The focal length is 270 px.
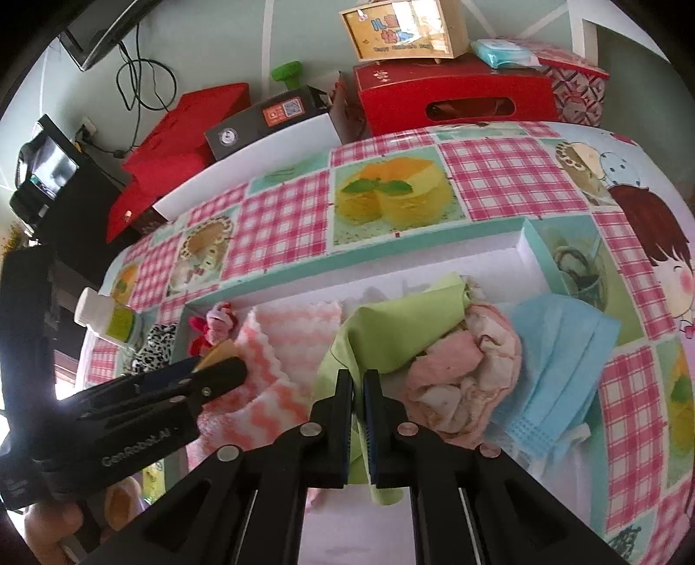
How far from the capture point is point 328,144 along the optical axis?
1.098 ft

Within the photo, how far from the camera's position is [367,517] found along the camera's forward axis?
12.2cm

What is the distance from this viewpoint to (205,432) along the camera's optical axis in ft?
0.400

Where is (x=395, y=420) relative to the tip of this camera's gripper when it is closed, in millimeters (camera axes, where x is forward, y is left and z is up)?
(-44, -14, -3)

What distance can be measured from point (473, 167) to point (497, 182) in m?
0.030

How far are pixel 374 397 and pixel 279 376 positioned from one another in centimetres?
9.4

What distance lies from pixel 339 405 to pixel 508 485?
64 mm

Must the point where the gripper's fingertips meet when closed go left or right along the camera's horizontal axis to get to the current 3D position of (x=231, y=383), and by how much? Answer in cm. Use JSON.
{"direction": "left", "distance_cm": 7.3}

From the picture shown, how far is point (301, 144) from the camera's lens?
33.4 cm

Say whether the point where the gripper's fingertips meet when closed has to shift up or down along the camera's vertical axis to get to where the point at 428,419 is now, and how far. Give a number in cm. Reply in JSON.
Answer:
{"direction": "down", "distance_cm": 2.0}

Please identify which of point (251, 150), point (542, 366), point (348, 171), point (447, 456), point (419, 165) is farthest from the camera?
point (251, 150)

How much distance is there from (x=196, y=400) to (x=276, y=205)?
0.232 m

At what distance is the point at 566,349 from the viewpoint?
95 millimetres

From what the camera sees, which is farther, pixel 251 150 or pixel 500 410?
pixel 251 150

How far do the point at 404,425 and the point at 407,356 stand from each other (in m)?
0.054

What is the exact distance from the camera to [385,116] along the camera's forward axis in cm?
32.0

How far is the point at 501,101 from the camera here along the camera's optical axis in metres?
0.273

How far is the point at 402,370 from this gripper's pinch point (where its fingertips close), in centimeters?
2.8

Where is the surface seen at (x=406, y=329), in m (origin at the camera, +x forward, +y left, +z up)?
(0.128, -0.027, -0.011)

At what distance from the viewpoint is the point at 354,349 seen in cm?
12.9

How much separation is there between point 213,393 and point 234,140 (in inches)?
14.85

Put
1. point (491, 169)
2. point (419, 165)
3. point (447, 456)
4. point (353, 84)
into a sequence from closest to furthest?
point (447, 456), point (491, 169), point (419, 165), point (353, 84)

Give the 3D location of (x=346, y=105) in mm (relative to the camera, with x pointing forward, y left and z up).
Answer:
(388, 11, 369)

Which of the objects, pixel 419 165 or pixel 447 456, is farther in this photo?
pixel 419 165

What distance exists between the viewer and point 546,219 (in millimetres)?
168

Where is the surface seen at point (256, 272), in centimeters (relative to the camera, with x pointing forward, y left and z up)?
(24.1, 9.1, 3.2)

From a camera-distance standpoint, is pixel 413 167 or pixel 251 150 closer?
pixel 413 167
